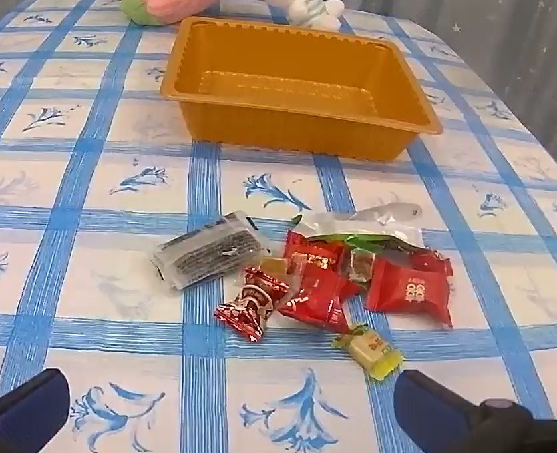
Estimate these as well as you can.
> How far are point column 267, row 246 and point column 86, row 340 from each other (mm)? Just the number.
150
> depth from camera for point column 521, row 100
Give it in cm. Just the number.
122.1
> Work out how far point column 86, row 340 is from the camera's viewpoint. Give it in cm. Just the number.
29.8
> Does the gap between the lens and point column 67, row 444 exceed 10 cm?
yep
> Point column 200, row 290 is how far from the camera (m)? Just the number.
0.346
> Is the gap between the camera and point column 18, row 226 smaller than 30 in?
yep
